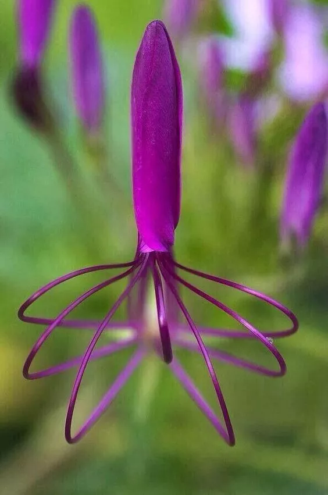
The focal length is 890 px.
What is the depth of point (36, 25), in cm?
10.6
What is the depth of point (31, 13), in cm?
10.5
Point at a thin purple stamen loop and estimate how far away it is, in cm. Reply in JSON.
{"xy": [86, 360], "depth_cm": 8.8}
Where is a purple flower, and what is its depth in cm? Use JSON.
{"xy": [155, 256], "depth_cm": 8.7}
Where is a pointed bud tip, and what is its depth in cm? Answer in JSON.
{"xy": [157, 136], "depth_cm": 8.0}
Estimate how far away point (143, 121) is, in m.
0.080
